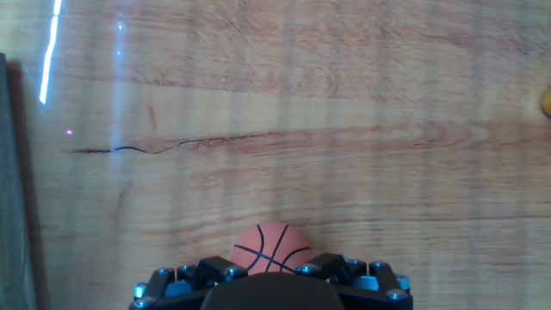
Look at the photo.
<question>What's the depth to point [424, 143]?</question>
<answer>about 0.324 m</answer>
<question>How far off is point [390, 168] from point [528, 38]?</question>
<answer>about 0.167 m</answer>
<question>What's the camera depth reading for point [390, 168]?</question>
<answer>about 0.321 m</answer>
